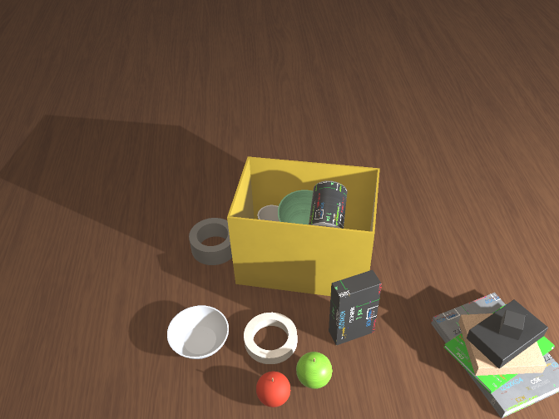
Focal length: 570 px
For the surface at (x=451, y=278) versus the block at (x=512, y=324), closer to the camera is the block at (x=512, y=324).
The estimated depth of the bowl at (x=198, y=332) from the camera is 1.2 meters.
The surface at (x=502, y=60) is at a depth of 2.0 meters.
The surface at (x=213, y=308) sits 1.2 meters from the camera.
The camera is separated from the surface at (x=359, y=398) by 1.1 meters.
Weighing the surface at (x=313, y=272) against the surface at (x=158, y=224) for camera distance, the nearer is the surface at (x=313, y=272).
